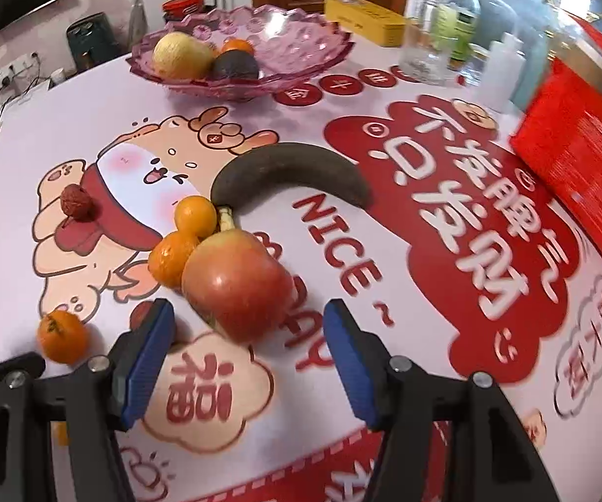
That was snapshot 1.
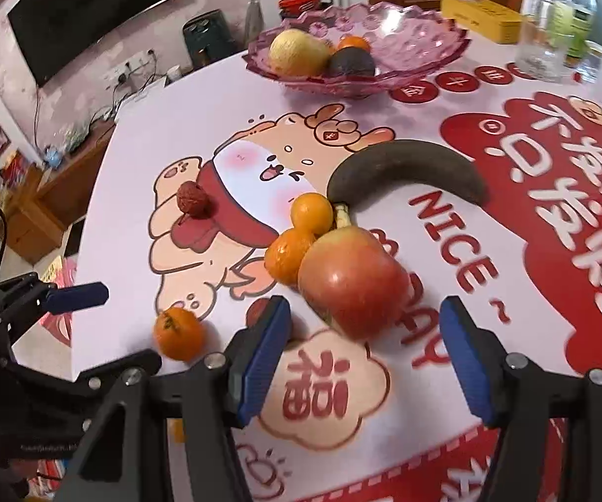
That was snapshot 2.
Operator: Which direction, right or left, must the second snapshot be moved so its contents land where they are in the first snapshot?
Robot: Left.
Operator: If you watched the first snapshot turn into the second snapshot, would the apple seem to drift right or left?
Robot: Right.
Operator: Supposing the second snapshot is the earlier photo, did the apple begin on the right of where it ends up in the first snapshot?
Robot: Yes.
